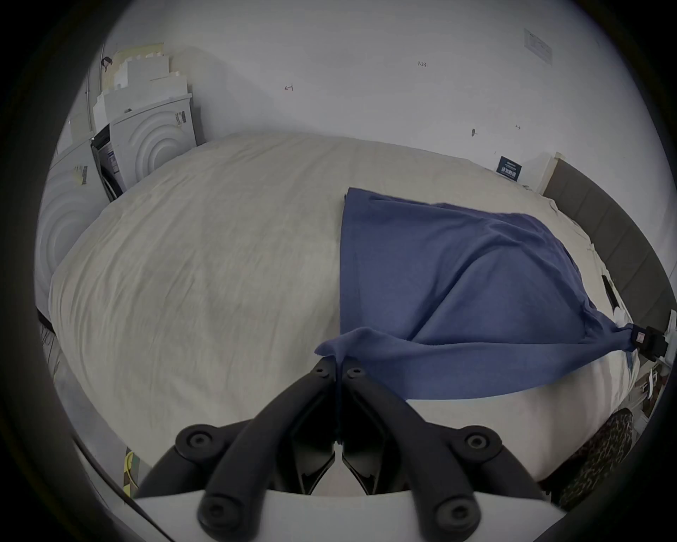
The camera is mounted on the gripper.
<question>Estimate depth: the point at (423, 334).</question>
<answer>Estimated at 176 millimetres.</answer>
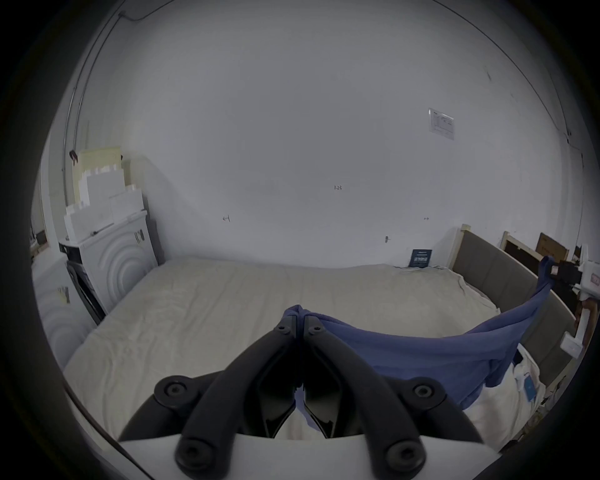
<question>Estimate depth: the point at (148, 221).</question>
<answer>Estimated at 1029 millimetres.</answer>
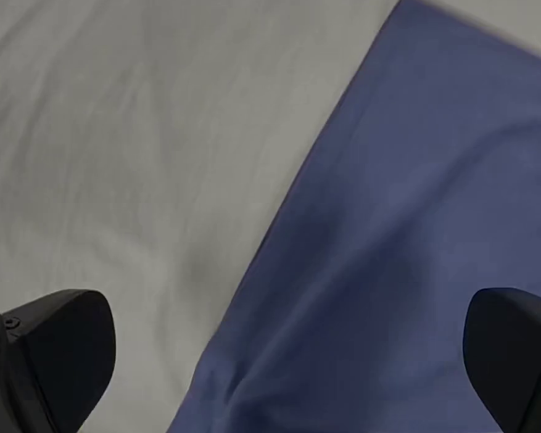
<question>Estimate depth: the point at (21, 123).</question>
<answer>Estimated at 279 millimetres.</answer>
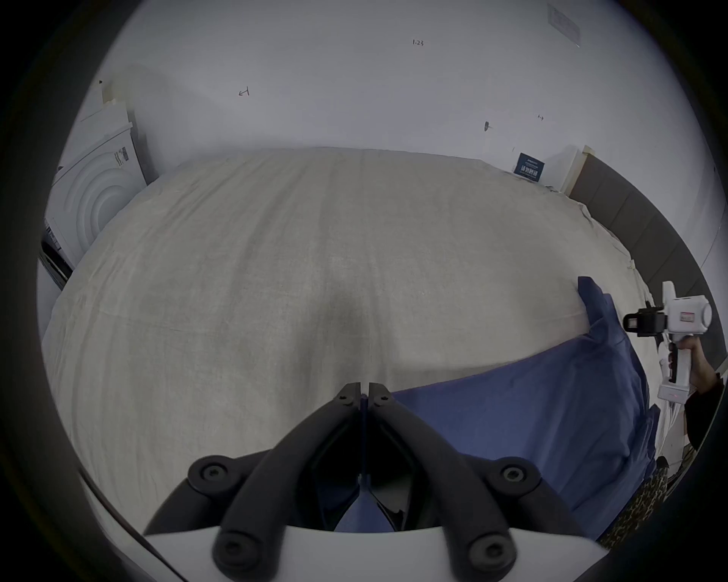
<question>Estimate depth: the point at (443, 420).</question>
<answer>Estimated at 159 millimetres.</answer>
